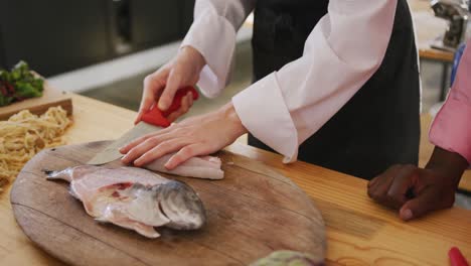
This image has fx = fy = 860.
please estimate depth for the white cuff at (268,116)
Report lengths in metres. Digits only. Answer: 1.29
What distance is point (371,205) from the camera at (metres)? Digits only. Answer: 1.23
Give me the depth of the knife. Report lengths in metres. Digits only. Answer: 1.35
